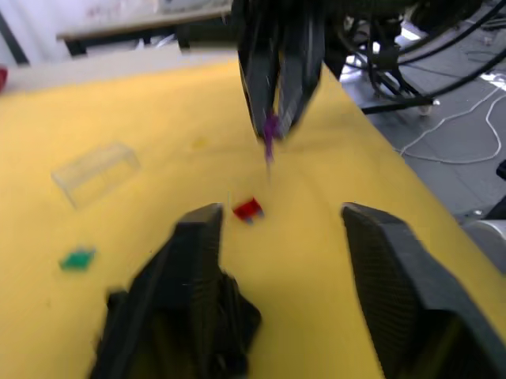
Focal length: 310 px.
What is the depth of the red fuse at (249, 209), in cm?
23.6
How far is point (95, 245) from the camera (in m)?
0.23
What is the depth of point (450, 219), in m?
0.20
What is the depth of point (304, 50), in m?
0.12
